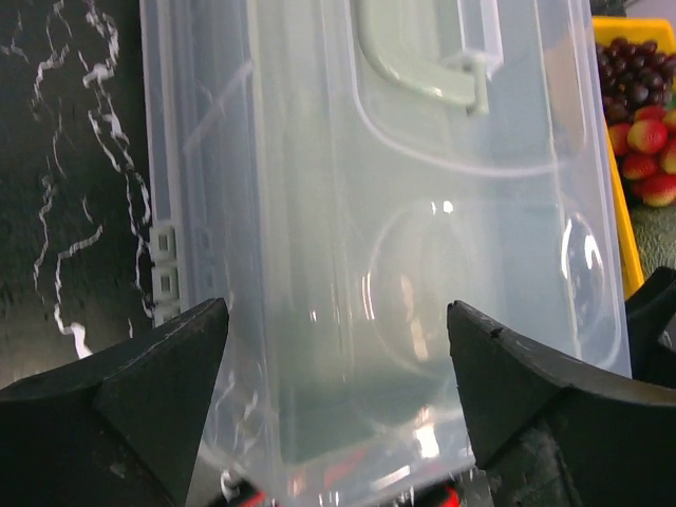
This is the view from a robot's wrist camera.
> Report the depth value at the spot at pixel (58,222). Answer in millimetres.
275 millimetres
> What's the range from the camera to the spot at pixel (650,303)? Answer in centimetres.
27.6 centimetres
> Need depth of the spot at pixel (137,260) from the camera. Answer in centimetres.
29.6 centimetres
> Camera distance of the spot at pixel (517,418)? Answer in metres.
0.091 metres
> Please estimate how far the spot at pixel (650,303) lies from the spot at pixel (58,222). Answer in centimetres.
40.4 centimetres
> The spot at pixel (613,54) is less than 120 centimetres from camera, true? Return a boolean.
True
